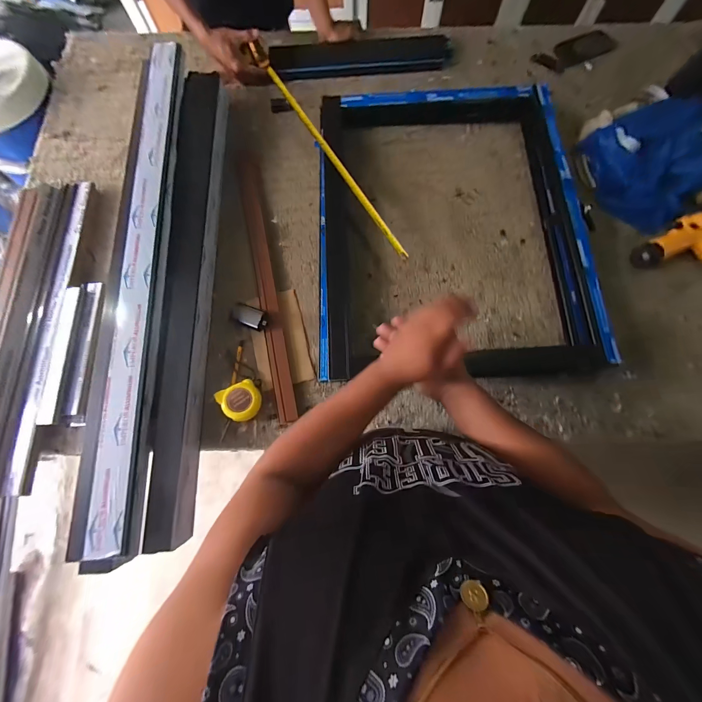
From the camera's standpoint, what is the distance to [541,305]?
0.696 meters

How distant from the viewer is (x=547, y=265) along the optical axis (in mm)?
717

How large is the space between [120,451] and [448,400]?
563 mm

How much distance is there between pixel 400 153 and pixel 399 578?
2.945 ft

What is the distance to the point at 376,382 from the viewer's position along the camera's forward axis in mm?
438

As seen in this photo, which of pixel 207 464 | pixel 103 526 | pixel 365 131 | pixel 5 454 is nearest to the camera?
pixel 103 526

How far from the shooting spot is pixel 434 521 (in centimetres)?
24.2

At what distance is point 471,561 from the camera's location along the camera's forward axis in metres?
0.205

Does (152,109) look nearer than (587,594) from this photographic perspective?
No

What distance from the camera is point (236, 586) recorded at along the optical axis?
20.3 cm

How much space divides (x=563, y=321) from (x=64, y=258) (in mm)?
1158

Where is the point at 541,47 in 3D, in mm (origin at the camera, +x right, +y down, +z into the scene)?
(541, -860, 853)

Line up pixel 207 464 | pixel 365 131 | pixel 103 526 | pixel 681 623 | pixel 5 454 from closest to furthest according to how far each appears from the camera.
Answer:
pixel 681 623 < pixel 103 526 < pixel 5 454 < pixel 365 131 < pixel 207 464

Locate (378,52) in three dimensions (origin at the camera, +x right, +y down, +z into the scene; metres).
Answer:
(0.080, -0.866, 0.872)

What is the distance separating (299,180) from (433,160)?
0.354 meters

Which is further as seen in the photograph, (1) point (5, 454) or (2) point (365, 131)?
(2) point (365, 131)

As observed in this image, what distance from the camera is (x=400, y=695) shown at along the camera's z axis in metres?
0.141

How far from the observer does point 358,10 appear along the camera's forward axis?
1386 millimetres

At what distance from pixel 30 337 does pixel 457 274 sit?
962mm

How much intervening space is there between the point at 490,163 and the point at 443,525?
0.889 meters

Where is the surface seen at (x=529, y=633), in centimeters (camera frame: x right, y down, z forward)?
(9.6, 15.2, 16.2)

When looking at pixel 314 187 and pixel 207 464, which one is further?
pixel 207 464

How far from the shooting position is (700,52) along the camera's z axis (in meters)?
0.747
